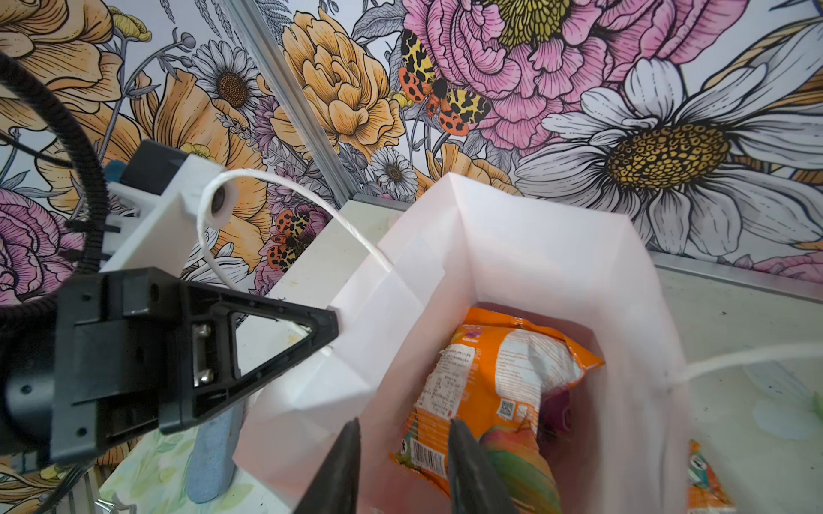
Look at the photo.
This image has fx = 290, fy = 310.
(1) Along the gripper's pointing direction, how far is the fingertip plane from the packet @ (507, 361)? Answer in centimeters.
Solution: Approx. 10.0 centimeters
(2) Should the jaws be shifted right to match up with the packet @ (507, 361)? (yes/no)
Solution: Yes
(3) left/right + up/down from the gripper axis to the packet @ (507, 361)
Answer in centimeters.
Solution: Right: 7.9 centimeters / down: 6.3 centimeters
